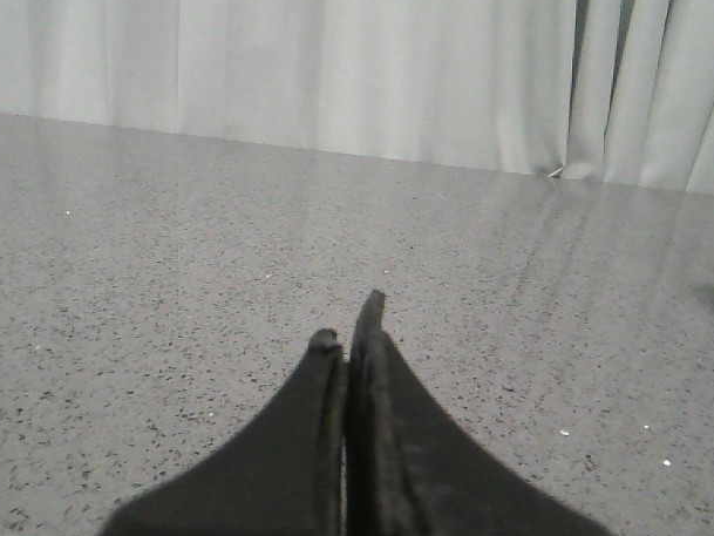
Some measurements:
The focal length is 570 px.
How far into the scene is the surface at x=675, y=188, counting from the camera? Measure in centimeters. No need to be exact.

81 centimeters from the camera.

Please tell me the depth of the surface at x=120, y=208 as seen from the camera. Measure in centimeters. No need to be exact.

Its depth is about 48 centimeters.

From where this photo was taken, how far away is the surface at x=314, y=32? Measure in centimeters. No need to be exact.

72 centimeters or so.

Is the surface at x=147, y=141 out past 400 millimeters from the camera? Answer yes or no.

Yes.

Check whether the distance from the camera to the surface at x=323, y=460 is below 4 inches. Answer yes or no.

Yes.

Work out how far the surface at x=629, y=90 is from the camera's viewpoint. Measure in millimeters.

It's about 754 millimeters away.

